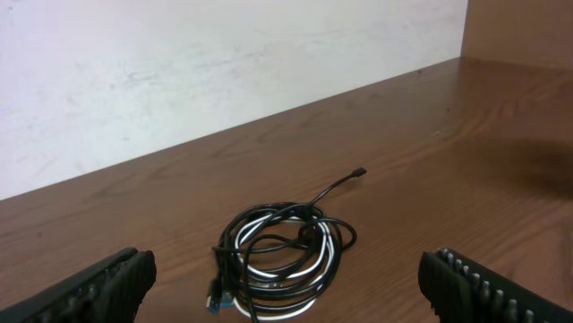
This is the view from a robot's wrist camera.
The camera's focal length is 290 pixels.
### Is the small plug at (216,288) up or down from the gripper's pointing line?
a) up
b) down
b

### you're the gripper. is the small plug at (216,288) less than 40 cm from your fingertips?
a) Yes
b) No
a

